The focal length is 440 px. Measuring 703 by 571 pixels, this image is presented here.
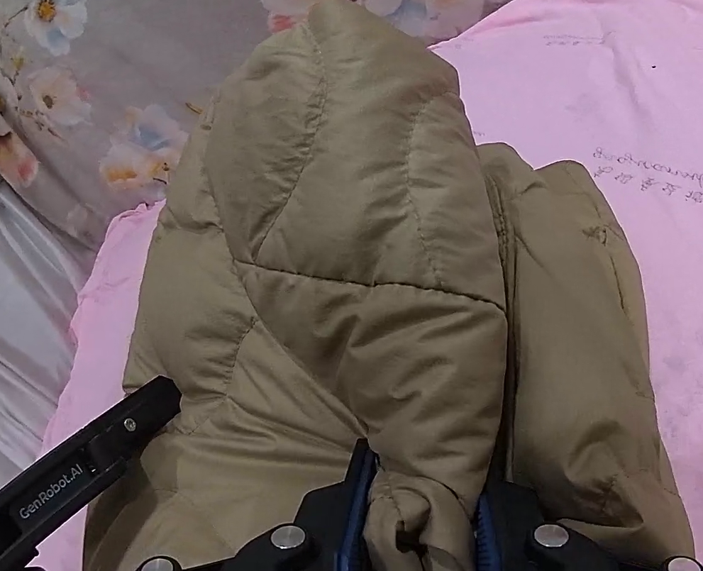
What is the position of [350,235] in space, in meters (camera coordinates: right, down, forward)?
(0.000, -0.012, 0.110)

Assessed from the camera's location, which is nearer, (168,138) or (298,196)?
(298,196)

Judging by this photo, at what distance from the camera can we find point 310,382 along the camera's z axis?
12.7 cm

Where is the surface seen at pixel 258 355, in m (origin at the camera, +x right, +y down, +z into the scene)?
(-0.030, 0.022, 0.137)

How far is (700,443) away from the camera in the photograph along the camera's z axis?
0.117 meters

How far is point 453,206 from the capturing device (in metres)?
0.107

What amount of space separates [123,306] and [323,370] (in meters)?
0.704

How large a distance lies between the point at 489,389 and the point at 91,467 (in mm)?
125

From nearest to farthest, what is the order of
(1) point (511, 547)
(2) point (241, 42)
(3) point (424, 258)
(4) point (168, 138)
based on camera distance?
1. (1) point (511, 547)
2. (3) point (424, 258)
3. (2) point (241, 42)
4. (4) point (168, 138)

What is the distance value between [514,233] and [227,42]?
2.238ft

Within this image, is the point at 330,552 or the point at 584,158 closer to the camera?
the point at 330,552

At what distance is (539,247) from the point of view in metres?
0.127

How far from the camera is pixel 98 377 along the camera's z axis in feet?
2.060

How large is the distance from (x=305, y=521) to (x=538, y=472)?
0.181ft

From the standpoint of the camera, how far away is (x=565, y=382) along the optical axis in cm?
9.5

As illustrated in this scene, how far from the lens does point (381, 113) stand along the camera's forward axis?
115mm

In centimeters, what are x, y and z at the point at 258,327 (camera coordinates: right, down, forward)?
(-3.0, 1.3, 13.9)

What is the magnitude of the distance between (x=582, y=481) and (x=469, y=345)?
42 millimetres

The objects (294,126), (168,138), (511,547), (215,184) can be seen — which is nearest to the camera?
(511,547)

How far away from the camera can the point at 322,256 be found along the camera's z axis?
11.5 cm

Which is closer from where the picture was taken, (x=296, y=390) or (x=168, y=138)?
(x=296, y=390)

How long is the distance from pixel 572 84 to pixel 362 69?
0.327m

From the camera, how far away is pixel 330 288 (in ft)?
0.378
